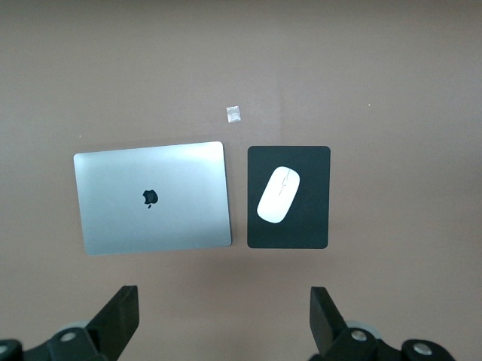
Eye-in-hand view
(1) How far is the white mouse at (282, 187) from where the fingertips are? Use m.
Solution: 0.428 m
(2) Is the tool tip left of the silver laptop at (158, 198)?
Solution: no
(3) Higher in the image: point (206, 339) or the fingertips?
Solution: the fingertips
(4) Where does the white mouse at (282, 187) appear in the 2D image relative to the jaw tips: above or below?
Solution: above
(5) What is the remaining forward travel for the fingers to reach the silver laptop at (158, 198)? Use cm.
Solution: 41.5 cm
